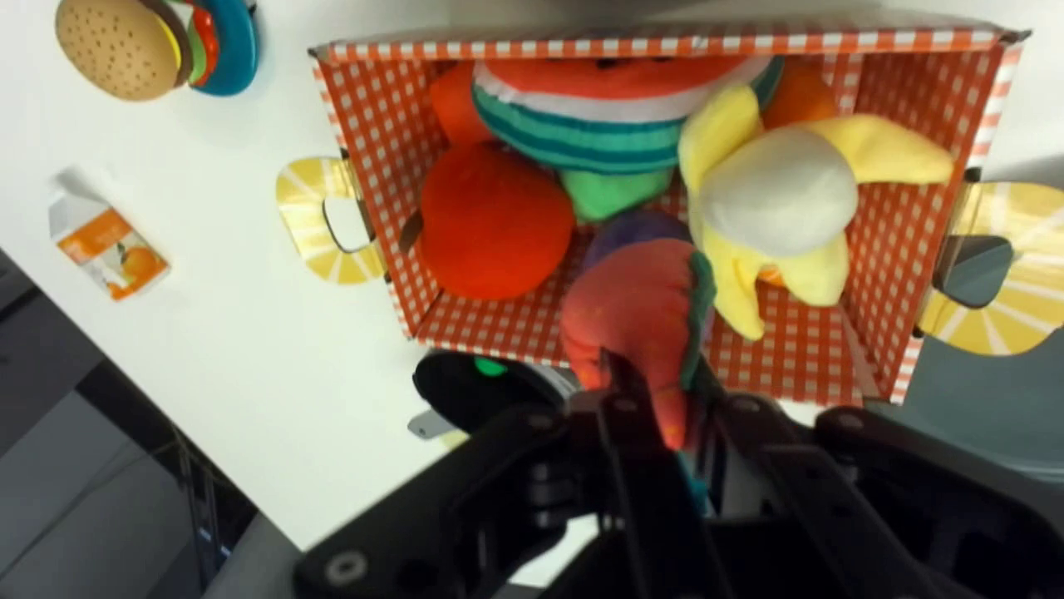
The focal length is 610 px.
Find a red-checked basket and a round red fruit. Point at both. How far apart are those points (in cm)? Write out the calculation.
Red-checked basket: pixel (743, 364), depth ~ 31.6 cm
Round red fruit: pixel (499, 228), depth ~ 29.0 cm
Offset in the image plane ~ 14.2 cm
Depth offset = 31.6 - 29.0 = 2.6 cm
Total distance = sqrt(offset in the image plane**2 + depth offset**2) = sqrt(14.2**2 + 2.6**2) = 14.4 cm
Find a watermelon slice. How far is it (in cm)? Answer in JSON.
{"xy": [583, 142], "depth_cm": 26.7}
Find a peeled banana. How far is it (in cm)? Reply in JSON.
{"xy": [777, 195], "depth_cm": 21.4}
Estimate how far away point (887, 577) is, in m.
0.07
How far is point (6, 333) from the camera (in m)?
2.20
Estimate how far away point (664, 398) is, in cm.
14.0
